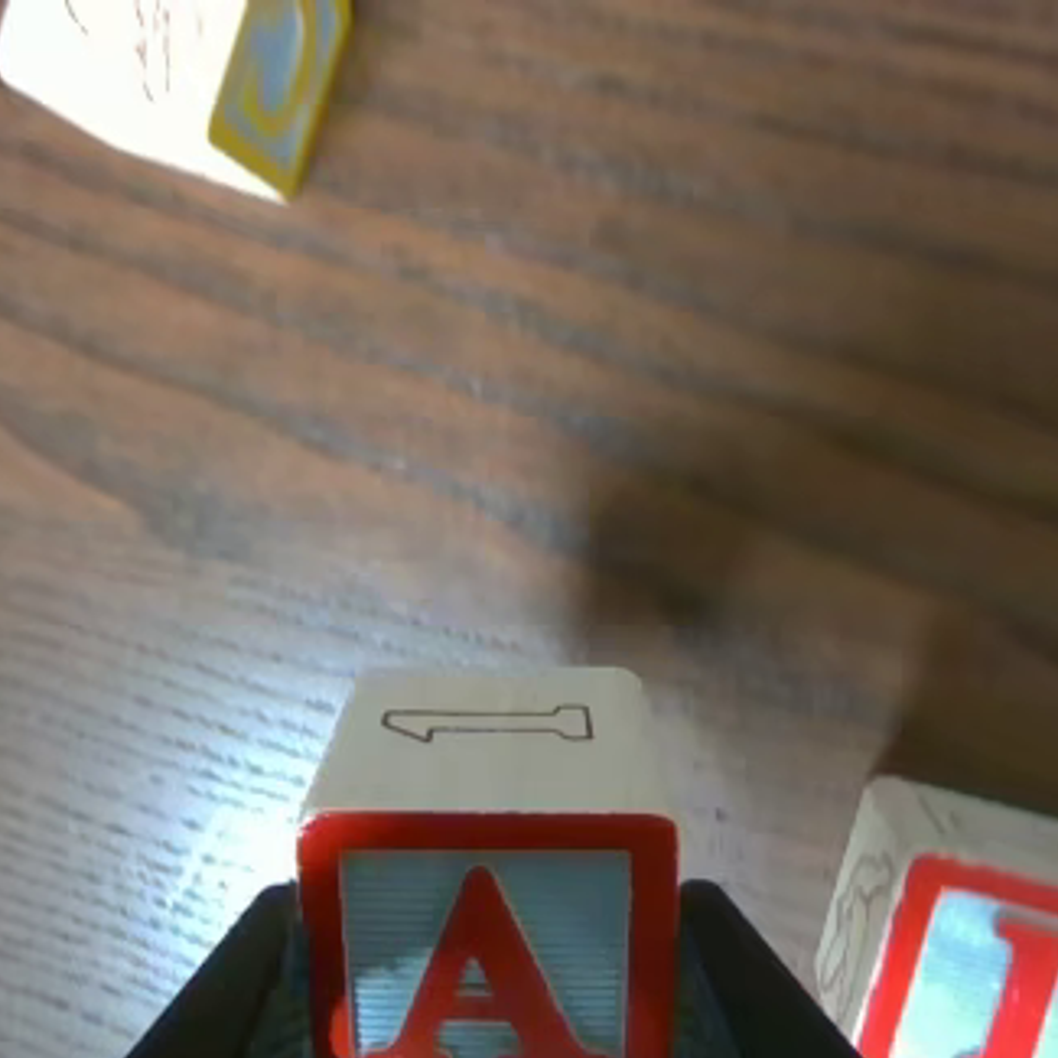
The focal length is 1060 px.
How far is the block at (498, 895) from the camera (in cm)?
8.2
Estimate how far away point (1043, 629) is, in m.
0.139
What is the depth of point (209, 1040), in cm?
6.9
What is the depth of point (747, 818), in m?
0.149
